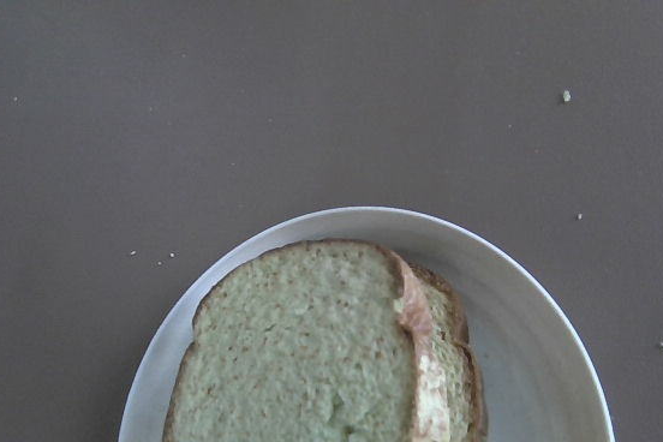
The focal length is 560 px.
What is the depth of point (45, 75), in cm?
41.2
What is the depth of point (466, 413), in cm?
20.4
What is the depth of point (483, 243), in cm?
21.4
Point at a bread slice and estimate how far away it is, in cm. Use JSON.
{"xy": [310, 437], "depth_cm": 16.6}
